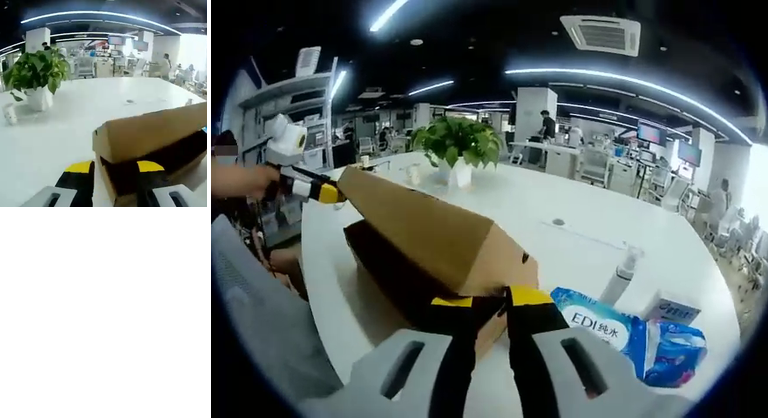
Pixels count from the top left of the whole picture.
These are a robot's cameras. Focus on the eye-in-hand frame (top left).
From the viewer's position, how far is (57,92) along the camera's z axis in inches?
29.91

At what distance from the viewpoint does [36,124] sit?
42.4 cm

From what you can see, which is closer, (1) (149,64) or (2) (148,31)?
(1) (149,64)

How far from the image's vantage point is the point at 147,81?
3.463 feet

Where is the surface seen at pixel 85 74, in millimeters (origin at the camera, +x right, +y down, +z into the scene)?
(-522, -802, 3108)

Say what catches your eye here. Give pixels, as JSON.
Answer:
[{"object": "lid", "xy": [154, 130]}]

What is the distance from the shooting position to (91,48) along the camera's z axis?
5.798m

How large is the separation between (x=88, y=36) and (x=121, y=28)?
1910 mm

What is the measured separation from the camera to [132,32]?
569.5 centimetres

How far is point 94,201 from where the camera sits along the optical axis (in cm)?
17.3

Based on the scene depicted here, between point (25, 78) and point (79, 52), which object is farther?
point (79, 52)

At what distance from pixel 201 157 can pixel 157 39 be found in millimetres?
7079

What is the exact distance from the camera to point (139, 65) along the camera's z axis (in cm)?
255.2

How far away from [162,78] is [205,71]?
2.296 meters

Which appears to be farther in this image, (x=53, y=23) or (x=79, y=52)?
(x=79, y=52)

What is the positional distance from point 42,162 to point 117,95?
0.558 metres

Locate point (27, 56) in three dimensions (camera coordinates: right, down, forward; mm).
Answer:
(-331, -206, 378)

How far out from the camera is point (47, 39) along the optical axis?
4.412m
